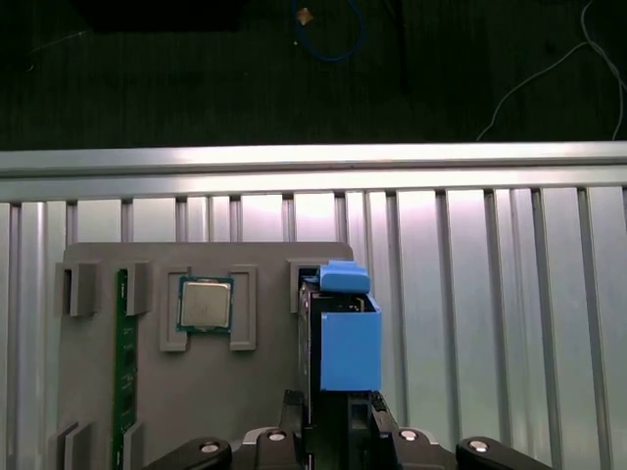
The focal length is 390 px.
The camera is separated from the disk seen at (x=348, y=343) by 121 millimetres.
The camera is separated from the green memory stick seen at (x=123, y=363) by 251 millimetres.
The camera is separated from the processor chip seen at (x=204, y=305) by 262 millimetres.
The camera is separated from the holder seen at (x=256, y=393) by 272 millimetres.
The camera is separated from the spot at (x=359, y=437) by 120 millimetres.
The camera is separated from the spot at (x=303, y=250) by 283 millimetres.
